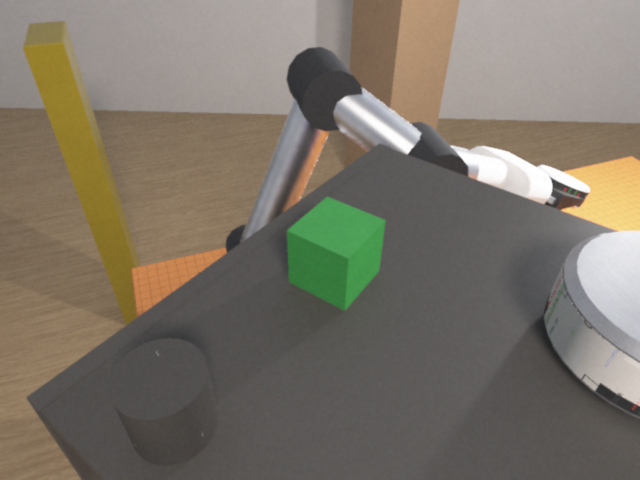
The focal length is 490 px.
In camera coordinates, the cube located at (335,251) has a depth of 0.2 m.
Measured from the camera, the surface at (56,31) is 1.3 m away.
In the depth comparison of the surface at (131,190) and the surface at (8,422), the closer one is the surface at (8,422).
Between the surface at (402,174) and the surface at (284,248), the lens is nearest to the surface at (284,248).
